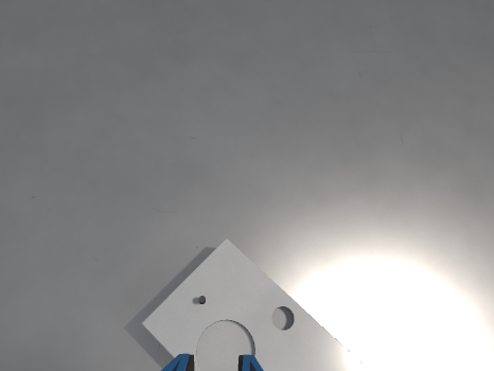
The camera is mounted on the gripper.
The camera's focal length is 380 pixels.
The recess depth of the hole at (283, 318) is 9 mm.
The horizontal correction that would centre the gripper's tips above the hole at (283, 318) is 56 mm.
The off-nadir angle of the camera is 26 deg.
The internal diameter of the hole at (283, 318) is 16 mm.
